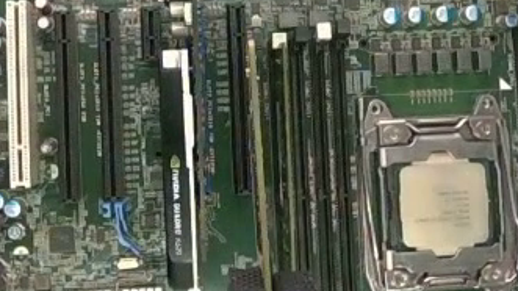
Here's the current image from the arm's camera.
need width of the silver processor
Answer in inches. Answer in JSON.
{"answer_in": 1.7}
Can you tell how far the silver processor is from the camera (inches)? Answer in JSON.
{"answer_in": 11.7}
